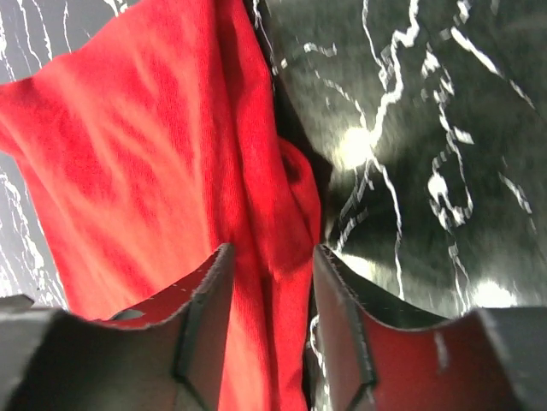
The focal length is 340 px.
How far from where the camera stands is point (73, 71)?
17.9cm

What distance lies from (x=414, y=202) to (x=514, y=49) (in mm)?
56

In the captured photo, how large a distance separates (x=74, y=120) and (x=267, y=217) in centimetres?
13.0

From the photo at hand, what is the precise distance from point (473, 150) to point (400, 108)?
0.092 feet

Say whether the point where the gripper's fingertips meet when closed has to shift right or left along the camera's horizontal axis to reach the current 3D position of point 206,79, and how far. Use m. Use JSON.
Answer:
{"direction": "left", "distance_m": 0.026}

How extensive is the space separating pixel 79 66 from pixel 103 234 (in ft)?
0.30

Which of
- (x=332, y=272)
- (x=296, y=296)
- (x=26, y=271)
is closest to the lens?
(x=332, y=272)

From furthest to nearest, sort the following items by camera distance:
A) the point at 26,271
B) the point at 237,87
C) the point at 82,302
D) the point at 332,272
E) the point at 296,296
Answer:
the point at 26,271, the point at 82,302, the point at 296,296, the point at 237,87, the point at 332,272

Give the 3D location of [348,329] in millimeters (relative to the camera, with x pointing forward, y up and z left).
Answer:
(71, -26, -15)

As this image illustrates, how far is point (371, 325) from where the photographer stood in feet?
0.21

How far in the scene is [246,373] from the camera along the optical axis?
173mm

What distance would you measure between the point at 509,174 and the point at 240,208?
3.87 inches

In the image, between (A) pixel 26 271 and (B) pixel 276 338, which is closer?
(B) pixel 276 338

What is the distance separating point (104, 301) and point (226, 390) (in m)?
0.12

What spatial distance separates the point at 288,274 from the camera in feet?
0.50

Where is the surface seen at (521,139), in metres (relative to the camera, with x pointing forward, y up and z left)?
(0.102, 0.022, -0.075)

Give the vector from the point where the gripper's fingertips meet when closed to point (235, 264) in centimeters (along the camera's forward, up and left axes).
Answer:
(-0.4, -0.4, 1.6)

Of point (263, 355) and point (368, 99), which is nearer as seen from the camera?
point (368, 99)

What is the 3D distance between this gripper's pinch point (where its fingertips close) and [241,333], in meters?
0.04

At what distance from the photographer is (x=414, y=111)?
116mm

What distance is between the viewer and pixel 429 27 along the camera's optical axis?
0.345 feet

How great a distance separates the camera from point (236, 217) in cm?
14.4

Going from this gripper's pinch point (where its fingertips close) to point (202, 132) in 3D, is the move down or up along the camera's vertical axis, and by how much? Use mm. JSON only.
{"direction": "up", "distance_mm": 51}

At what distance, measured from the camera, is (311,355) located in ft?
0.61

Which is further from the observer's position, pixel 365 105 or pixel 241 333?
pixel 241 333

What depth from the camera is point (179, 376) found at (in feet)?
0.20

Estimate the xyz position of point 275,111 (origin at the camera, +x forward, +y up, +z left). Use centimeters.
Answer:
(14.7, 4.3, 0.1)
